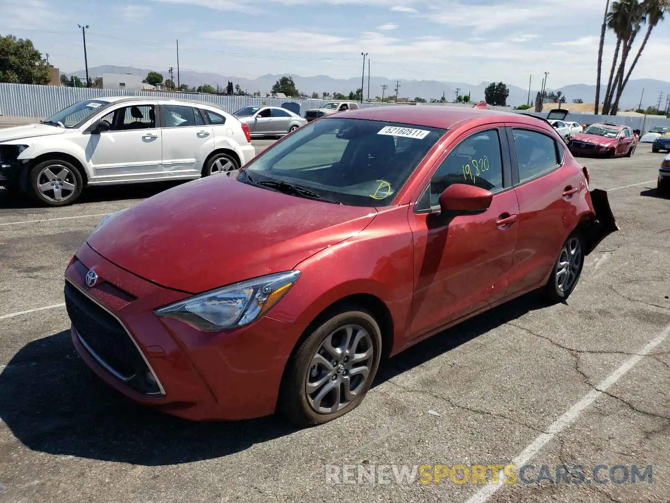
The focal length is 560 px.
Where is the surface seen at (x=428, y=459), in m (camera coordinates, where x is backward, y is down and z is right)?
(-3.00, 1.12, 0.50)

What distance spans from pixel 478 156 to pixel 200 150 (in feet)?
21.8

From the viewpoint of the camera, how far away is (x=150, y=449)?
2.94 m

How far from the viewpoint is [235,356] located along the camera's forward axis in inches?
107

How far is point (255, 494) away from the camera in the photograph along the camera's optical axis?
8.75 ft

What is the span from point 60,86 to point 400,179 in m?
37.3

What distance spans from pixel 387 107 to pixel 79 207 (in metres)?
5.91

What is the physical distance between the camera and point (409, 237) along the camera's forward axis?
3.42 m

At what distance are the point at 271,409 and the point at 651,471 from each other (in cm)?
208

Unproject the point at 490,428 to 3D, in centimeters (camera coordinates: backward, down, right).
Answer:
(-333, 105, 93)

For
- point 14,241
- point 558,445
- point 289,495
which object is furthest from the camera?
point 14,241

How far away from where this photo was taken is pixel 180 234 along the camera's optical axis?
3.15 metres

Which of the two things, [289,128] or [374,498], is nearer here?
[374,498]

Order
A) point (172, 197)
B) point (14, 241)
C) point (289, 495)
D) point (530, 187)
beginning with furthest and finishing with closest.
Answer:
point (14, 241), point (530, 187), point (172, 197), point (289, 495)

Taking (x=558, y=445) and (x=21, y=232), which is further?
(x=21, y=232)

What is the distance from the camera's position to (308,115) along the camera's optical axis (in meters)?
29.4

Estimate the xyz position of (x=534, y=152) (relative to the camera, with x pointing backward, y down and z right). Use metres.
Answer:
(-4.75, -0.84, 1.69)

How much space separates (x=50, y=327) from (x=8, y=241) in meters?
2.91

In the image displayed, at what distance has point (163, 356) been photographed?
2.67 meters

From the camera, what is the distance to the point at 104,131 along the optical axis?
347 inches

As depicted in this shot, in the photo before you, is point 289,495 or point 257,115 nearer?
point 289,495

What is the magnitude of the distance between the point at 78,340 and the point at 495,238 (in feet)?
9.34

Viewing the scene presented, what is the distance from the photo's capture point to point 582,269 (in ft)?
20.3
